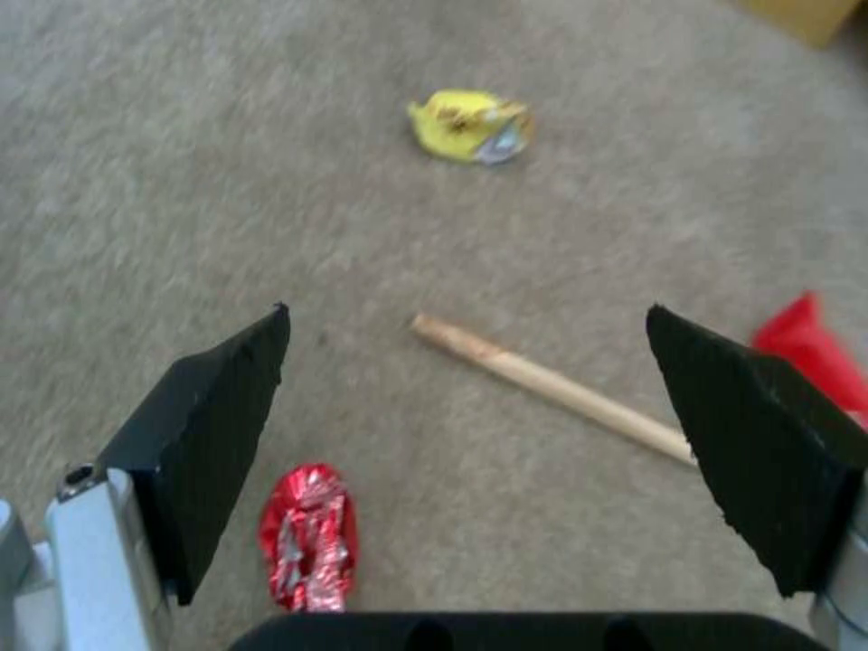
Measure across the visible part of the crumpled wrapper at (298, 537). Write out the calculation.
True size ≈ 5.4 cm
Opposite edges: (259, 538), (357, 536)
Size in pixels = √((357 − 259)² + (538 − 536)²) = 98 px
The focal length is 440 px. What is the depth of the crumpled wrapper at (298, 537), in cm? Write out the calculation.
Distance from the camera = focal length × true size ÷ size in pixels = 440 × 5.4 ÷ 98 = 24.2 cm
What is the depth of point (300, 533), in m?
0.24
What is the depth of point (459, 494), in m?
0.30
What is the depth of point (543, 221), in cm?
39.9
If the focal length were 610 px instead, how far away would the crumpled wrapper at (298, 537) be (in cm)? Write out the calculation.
Distance from the camera = focal length × true size ÷ size in pixels = 610 × 5.4 ÷ 98 = 33.6 cm
